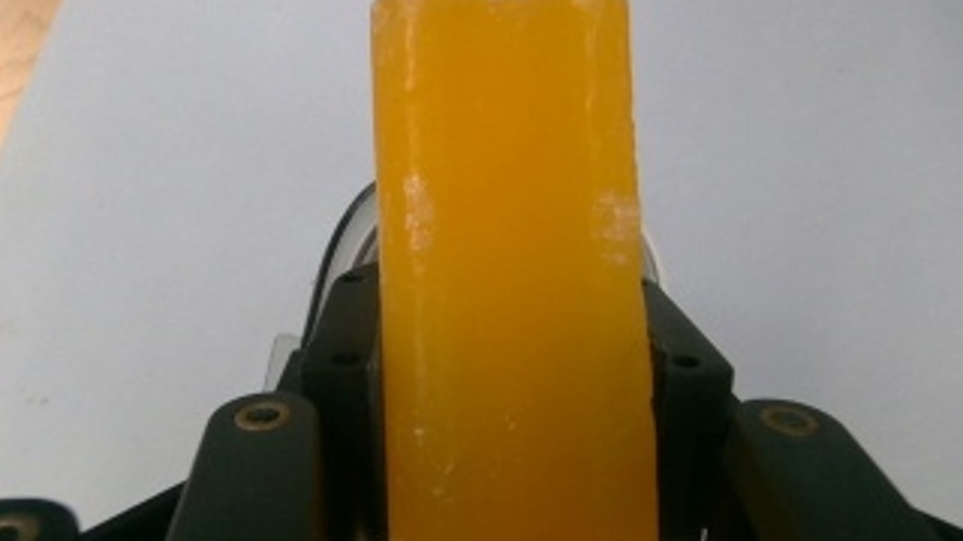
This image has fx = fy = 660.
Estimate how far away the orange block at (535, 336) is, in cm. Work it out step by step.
Actual size ≈ 3.3 cm
Edges: (380, 342), (645, 332)
Size in the image = √((645 − 380)² + (342 − 332)²) = 265 px
Depth = focal length × actual size / size in the image = 660 × 3.3 / 265 = 8.2 cm
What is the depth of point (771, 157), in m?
0.210
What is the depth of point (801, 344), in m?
0.200
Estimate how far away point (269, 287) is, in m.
0.222
